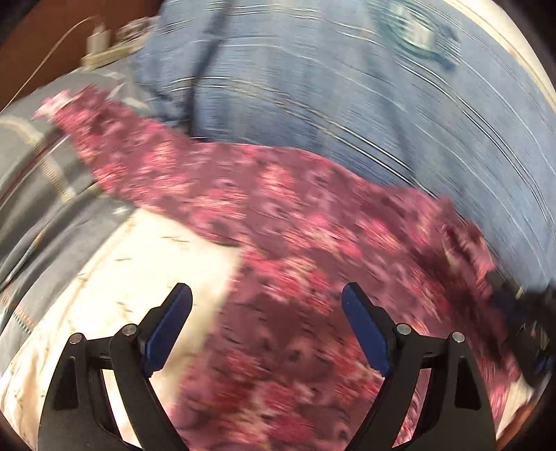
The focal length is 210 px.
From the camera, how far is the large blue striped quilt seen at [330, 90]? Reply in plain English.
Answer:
The depth is 218 mm.
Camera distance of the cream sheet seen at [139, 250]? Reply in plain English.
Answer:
Maybe 147 mm.
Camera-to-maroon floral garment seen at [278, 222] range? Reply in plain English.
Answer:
It's 181 mm away.
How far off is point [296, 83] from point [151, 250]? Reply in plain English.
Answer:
~252 mm
